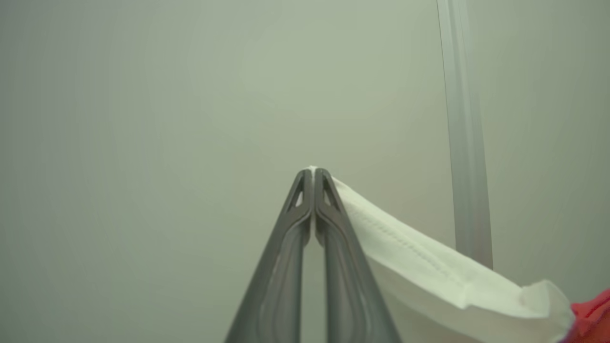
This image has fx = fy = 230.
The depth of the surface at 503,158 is 422 millimeters.
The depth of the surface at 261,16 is 411 millimeters.
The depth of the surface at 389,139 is 403 millimeters.
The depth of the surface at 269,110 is 380 millimeters.
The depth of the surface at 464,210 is 402 millimeters.
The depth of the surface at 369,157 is 394 millimeters.
